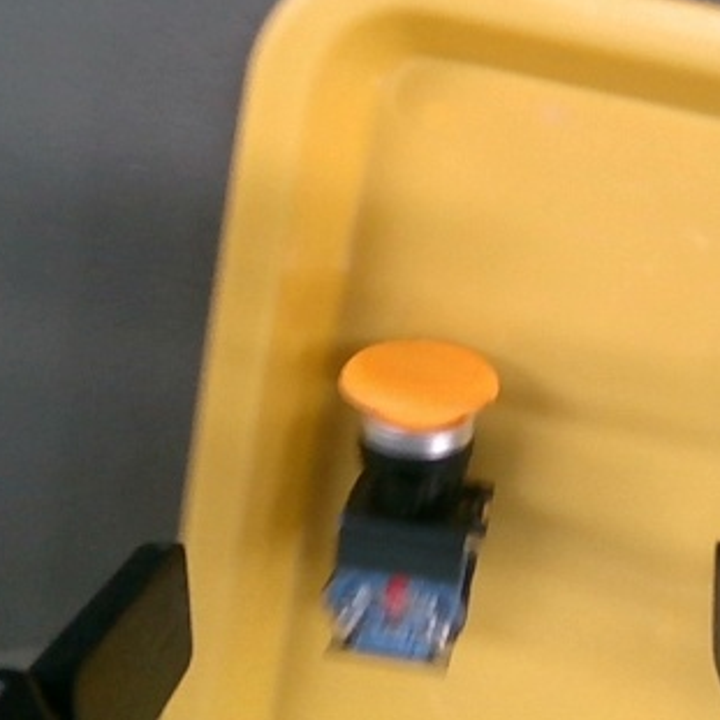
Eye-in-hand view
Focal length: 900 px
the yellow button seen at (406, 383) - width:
4 centimetres
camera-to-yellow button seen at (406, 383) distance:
22 centimetres
